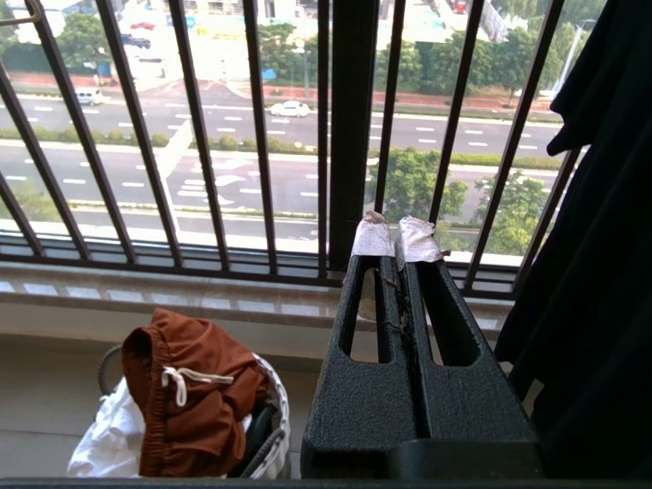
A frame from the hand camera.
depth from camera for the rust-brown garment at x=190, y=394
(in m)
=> Around 0.808 m.
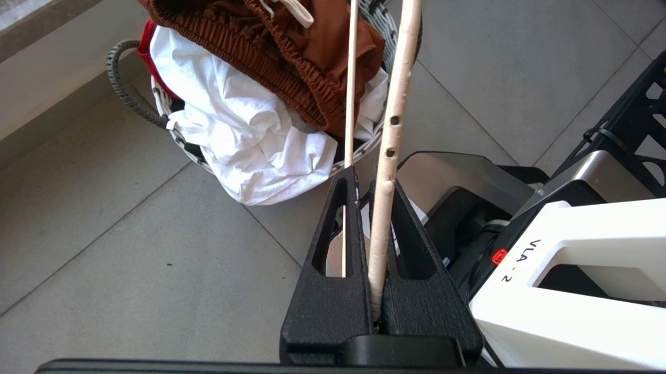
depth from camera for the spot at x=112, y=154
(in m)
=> Around 0.763 m.
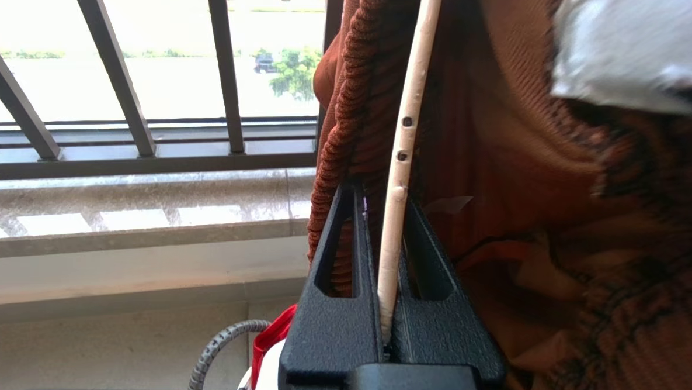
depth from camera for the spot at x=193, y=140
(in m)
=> Around 0.570 m.
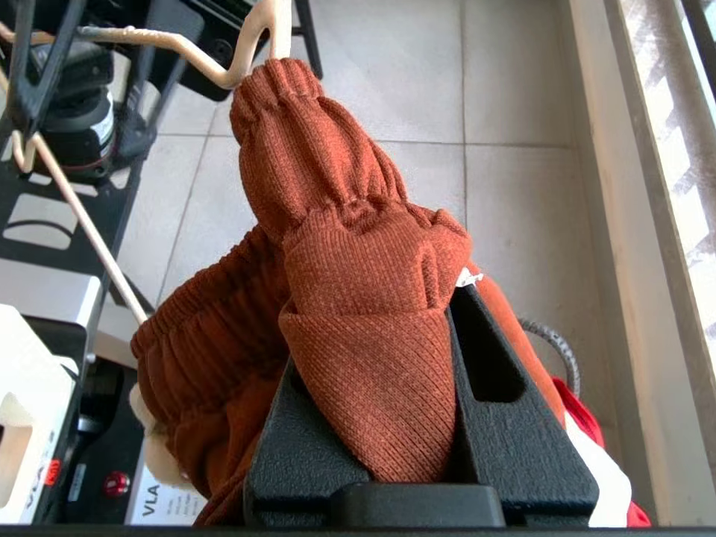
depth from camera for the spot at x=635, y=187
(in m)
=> Around 0.812 m.
